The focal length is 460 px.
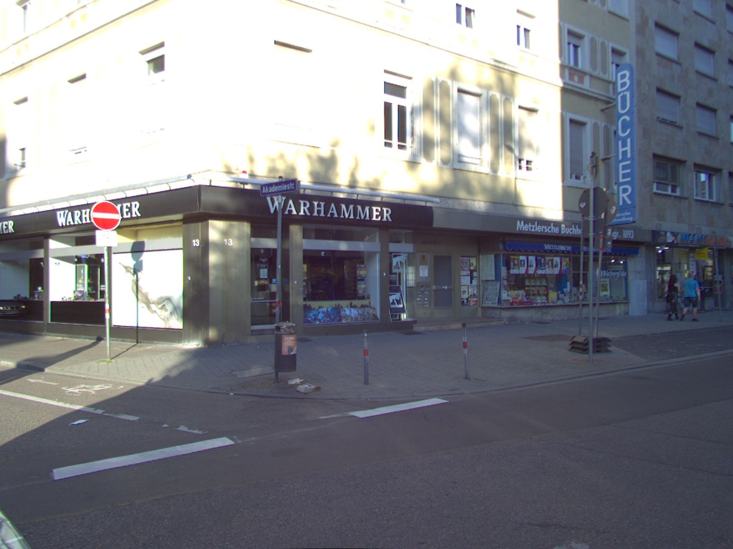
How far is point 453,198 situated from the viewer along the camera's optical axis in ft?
47.6

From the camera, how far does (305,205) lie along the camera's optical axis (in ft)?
36.6

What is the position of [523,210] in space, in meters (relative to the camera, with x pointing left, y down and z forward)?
(-5.44, -2.16, 16.20)

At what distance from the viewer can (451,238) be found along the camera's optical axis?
617 inches

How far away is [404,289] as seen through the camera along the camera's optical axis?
47.3ft

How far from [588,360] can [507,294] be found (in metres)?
6.61

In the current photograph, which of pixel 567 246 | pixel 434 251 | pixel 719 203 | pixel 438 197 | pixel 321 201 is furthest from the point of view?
pixel 719 203

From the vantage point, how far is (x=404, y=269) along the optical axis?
47.5 ft

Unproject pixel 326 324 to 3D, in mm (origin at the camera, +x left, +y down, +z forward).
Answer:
(1059, 1283, 12101)

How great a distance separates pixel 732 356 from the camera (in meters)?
10.7

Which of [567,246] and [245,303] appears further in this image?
[567,246]

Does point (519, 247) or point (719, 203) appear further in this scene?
point (719, 203)

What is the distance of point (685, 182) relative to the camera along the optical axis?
22.4 meters

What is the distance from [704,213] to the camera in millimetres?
22875

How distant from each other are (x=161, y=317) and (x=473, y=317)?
10.2m

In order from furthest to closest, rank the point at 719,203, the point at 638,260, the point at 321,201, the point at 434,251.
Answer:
the point at 719,203, the point at 638,260, the point at 434,251, the point at 321,201

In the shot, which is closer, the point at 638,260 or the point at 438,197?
the point at 438,197

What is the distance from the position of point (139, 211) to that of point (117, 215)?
111 cm

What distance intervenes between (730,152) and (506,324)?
1810 centimetres

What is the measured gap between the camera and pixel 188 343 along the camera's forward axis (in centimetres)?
1061

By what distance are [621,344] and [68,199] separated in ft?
52.1

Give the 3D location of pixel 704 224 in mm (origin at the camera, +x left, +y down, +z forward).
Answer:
(-16154, -2316, 22897)

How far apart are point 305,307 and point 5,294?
37.0 ft
